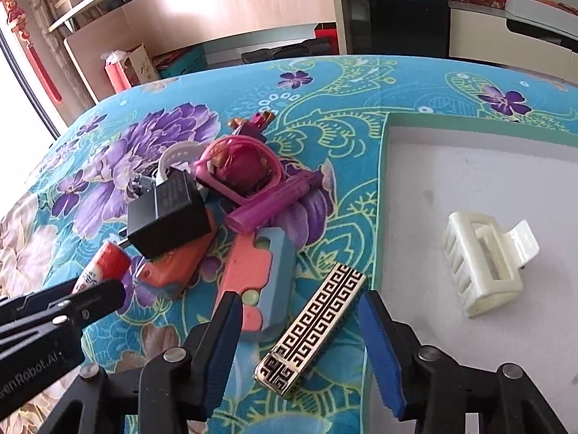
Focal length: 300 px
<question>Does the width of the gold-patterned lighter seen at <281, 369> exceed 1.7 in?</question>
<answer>No.</answer>
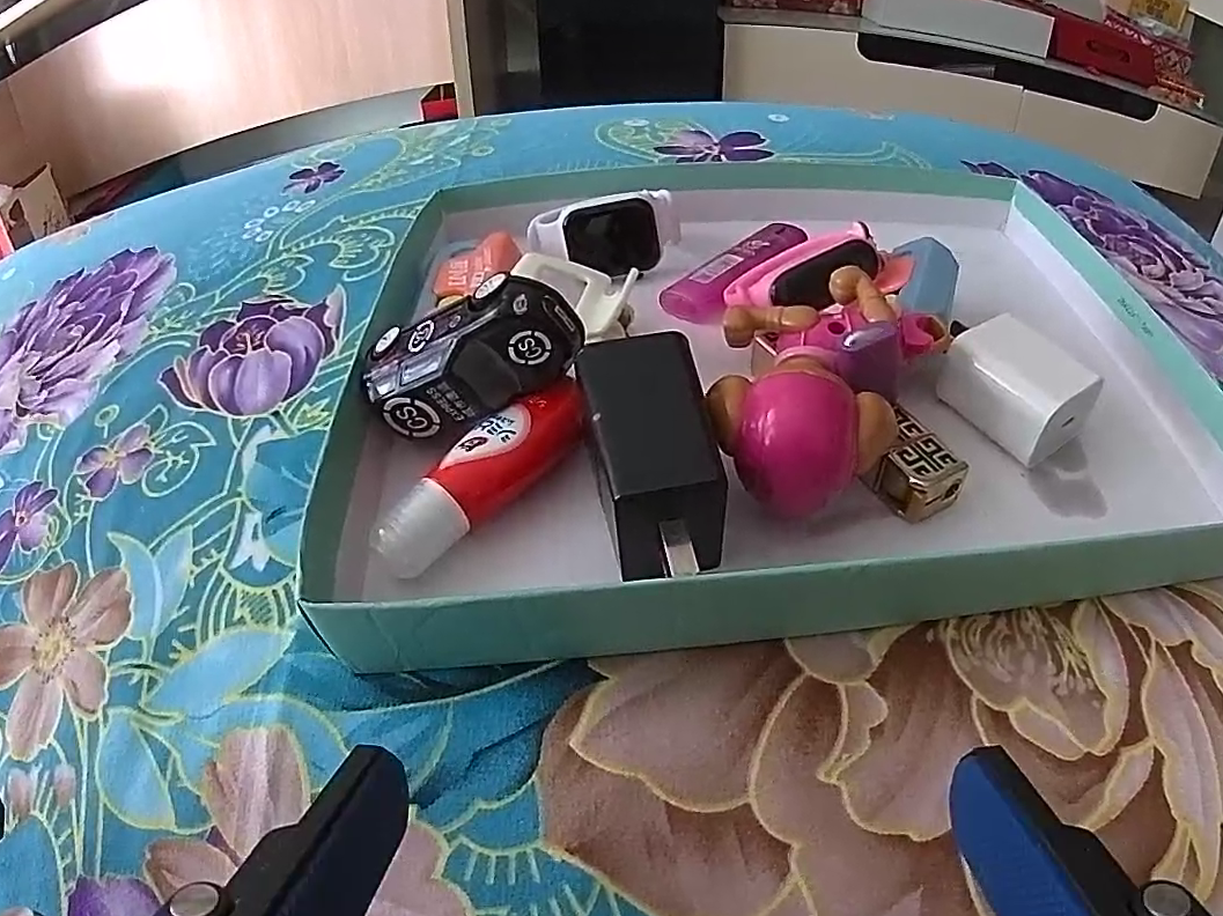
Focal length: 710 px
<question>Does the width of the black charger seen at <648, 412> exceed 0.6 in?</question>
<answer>Yes.</answer>
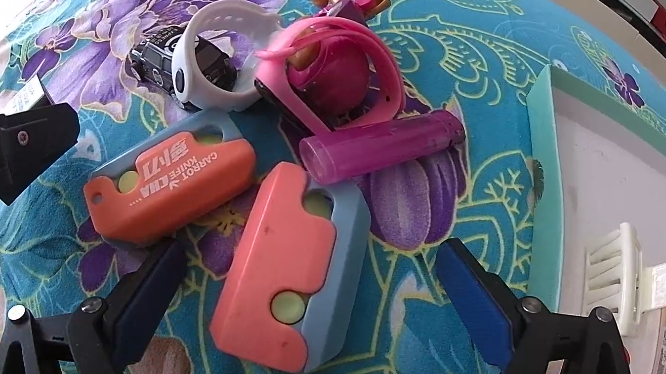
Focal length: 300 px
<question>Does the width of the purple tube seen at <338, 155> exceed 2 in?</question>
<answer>No.</answer>
